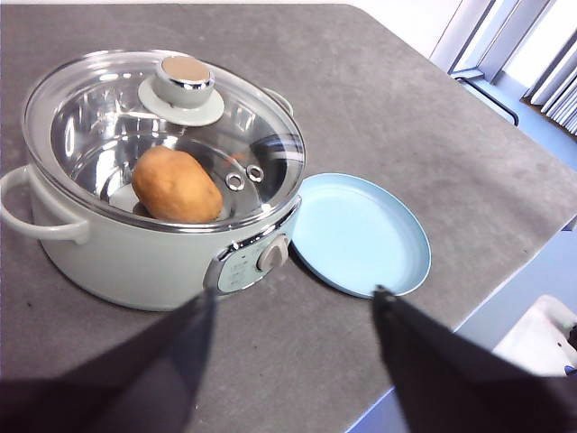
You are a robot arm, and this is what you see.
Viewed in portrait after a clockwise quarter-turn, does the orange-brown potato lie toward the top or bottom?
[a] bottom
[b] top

b

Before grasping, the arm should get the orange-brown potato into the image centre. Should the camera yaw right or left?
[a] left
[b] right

a

